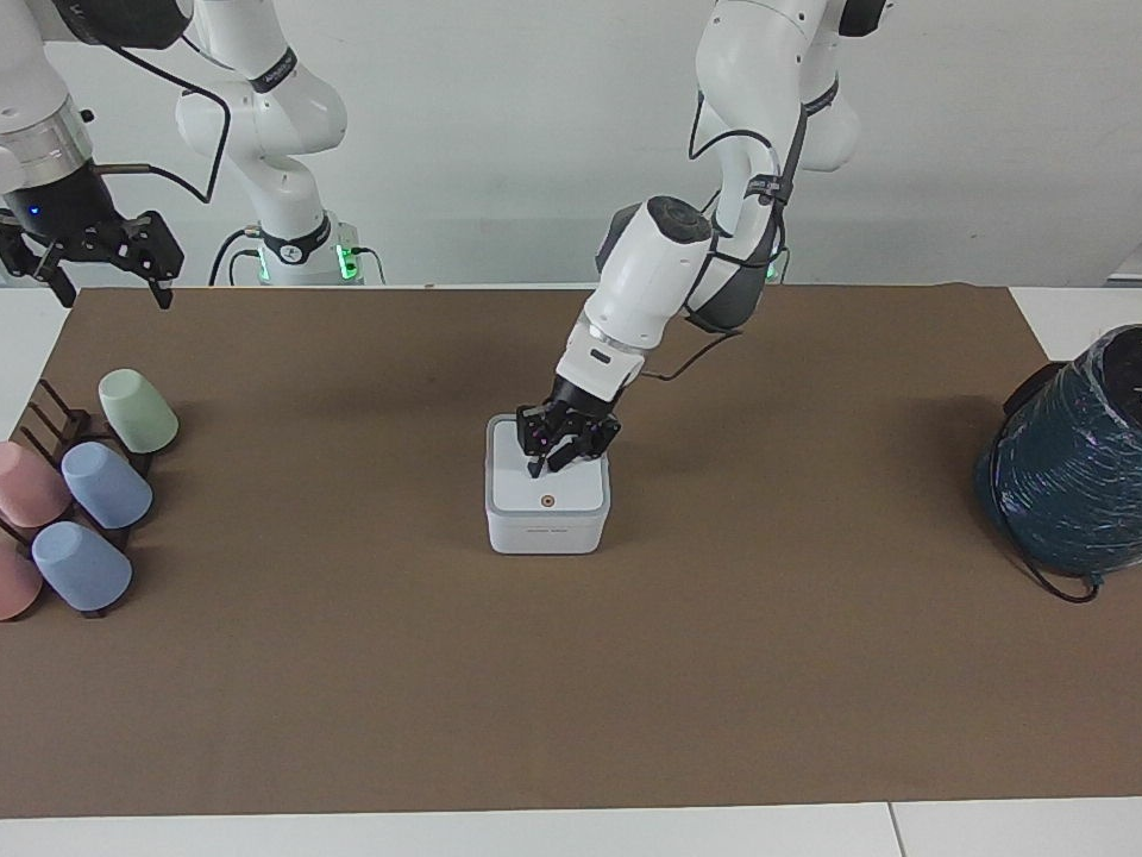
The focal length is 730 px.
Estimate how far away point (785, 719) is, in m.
0.838
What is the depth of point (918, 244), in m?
2.047
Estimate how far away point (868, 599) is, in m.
0.924
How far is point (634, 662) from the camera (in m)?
0.875
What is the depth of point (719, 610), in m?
0.914
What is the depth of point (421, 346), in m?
1.162
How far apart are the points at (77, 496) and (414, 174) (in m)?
1.177
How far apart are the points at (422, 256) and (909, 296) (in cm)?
123.6
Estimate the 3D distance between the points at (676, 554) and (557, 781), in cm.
31.8
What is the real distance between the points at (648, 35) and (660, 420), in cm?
93.4
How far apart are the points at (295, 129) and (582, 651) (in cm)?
86.0
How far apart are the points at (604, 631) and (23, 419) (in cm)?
87.0
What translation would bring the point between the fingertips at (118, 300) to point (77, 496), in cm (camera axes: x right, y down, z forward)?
-14.6, 20.9, 17.2
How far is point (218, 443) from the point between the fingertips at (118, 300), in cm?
35.9
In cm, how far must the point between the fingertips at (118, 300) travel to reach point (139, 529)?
36.2
